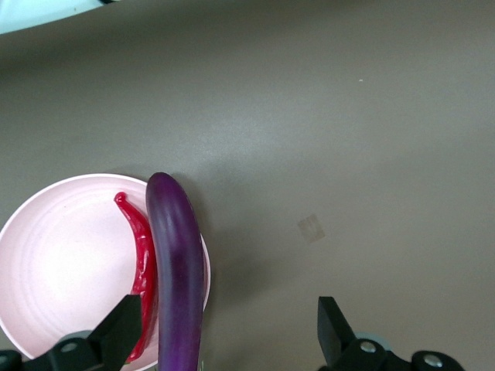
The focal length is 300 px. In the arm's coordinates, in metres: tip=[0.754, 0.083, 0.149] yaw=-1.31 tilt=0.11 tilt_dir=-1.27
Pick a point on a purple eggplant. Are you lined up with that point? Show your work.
Purple eggplant: pixel (171, 214)
Spot straight below the gripper: (224, 235)
Error right in the image ≈ -0.045 m
Error up in the image ≈ 0.035 m
Image right, in the arm's axes = (cos(yaw), sin(yaw)) = (cos(-1.31), sin(-1.31)) = (0.258, -0.966)
Image up, in the arm's axes = (-sin(yaw), cos(yaw)) = (0.966, 0.258)
Move = error right × image right + error up × image up = -0.045 × (0.258, -0.966) + 0.035 × (0.966, 0.258) = (0.022, 0.052) m
New position = tip + move = (0.754, 0.083) + (0.022, 0.052) = (0.776, 0.135) m
Length of the move = √(0.022² + 0.052²) = 0.056 m
Lined up (within 0.02 m)? 0.056 ≥ 0.02, so no
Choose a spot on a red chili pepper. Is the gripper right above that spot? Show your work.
Red chili pepper: pixel (145, 284)
Spot straight below the gripper: (224, 235)
Error right in the image ≈ -0.077 m
Error up in the image ≈ -0.036 m
Image right, in the arm's axes = (cos(yaw), sin(yaw)) = (cos(-1.31), sin(-1.31)) = (0.258, -0.966)
Image up, in the arm's axes = (-sin(yaw), cos(yaw)) = (0.966, 0.258)
Move = error right × image right + error up × image up = -0.077 × (0.258, -0.966) + (-0.036) × (0.966, 0.258) = (-0.055, 0.065) m
New position = tip + move = (0.754, 0.083) + (-0.055, 0.065) = (0.699, 0.148) m
Length of the move = √((-0.055)² + 0.065²) = 0.085 m
Lined up (within 0.02 m)? 0.085 ≥ 0.02, so no
